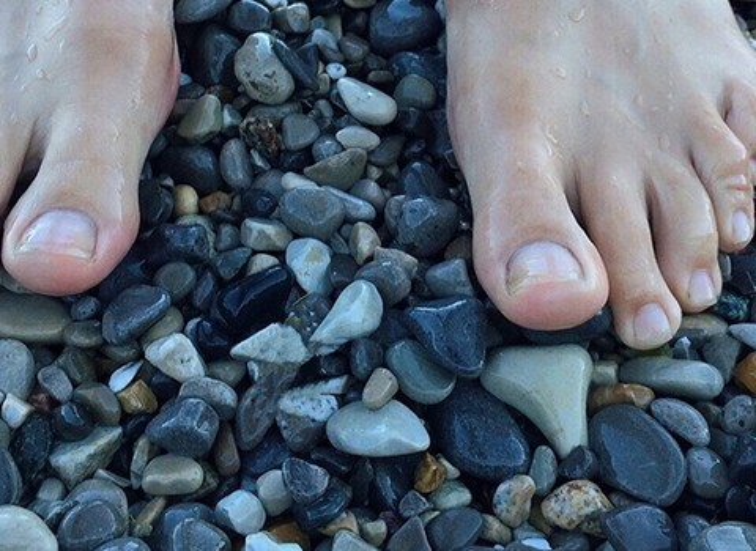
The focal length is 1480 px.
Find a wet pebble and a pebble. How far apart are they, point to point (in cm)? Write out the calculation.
Wet pebble: at (637, 451), depth ≈ 28.1 cm
Pebble: at (544, 389), depth ≈ 28.8 cm
Offset across the image ≈ 2.0 cm
Depth offset = 28.8 − 28.1 = 0.7 cm
Distance = √(offset across the image² + depth offset²) = √(2.0² + 0.7²) = 2.1 cm
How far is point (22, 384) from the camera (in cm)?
28.9
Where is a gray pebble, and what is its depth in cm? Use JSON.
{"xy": [681, 421], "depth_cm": 28.6}
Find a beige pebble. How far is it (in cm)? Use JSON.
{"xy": [574, 504], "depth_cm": 27.4}
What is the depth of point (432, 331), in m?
0.287
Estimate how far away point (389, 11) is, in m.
0.354
